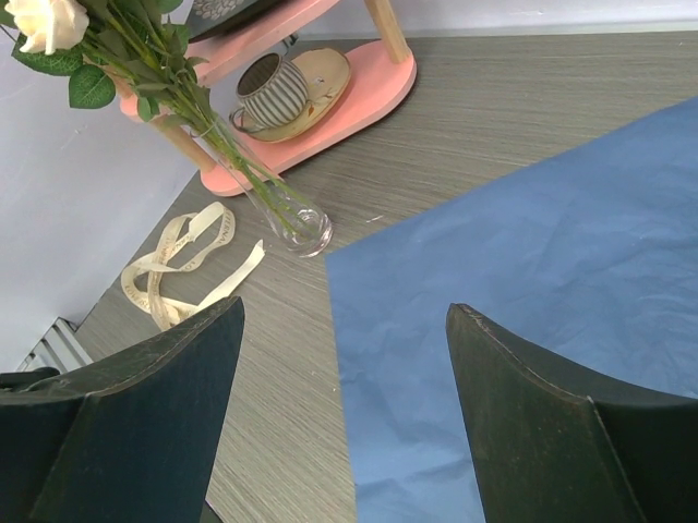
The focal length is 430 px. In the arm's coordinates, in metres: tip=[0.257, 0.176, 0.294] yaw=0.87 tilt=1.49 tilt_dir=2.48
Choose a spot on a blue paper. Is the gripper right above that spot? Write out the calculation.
Blue paper: at (573, 250)
Spot straight below the gripper: (495, 453)
Error right in the image ≈ 0.106 m
Error up in the image ≈ 0.171 m
Image right, in the arm's axes = (cos(yaw), sin(yaw)) = (cos(0.87), sin(0.87)) = (0.645, 0.764)
Image up, in the arm's axes = (-sin(yaw), cos(yaw)) = (-0.764, 0.645)
Move = error right × image right + error up × image up = 0.106 × (0.645, 0.764) + 0.171 × (-0.764, 0.645) = (-0.062, 0.191) m
Target = tip + move = (0.257, 0.176) + (-0.062, 0.191) = (0.195, 0.367) m
Length of the move = √((-0.062)² + 0.191²) = 0.201 m
Lined up (within 0.02 m)? 0.201 ≥ 0.02, so no
